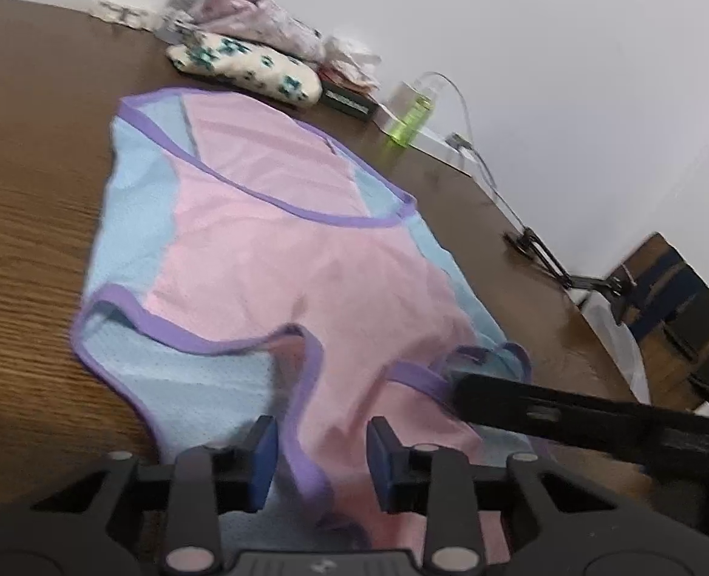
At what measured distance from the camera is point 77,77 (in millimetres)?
329

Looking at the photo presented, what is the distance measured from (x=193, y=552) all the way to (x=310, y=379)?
0.146 metres

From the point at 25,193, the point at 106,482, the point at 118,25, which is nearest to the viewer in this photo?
the point at 106,482

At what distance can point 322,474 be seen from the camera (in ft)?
0.550

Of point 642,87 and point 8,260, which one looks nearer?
point 8,260

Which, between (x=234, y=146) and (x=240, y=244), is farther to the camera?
(x=234, y=146)

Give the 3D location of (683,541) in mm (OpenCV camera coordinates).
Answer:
(54, 39, 50)

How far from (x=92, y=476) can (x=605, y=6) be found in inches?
42.11

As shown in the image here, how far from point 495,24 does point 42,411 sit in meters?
0.872

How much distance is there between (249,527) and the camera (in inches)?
5.48

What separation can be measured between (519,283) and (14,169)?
494 mm

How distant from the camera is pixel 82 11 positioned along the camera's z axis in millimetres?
505

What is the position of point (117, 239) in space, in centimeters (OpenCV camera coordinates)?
(-11.8, -2.6, 20.4)

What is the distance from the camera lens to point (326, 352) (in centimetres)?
22.7

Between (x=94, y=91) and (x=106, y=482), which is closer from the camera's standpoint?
(x=106, y=482)

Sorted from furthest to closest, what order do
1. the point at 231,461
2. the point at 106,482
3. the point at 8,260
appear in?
1. the point at 8,260
2. the point at 231,461
3. the point at 106,482

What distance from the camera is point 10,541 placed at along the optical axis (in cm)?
4.7

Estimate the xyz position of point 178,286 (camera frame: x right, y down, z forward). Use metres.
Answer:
(-0.084, -0.001, 0.205)

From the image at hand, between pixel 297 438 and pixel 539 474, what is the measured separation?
11.2 cm

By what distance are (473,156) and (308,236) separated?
59.6cm

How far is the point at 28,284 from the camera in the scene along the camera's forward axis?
0.161 m

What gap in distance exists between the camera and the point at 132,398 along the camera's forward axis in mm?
150

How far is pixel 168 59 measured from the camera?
1.566 feet
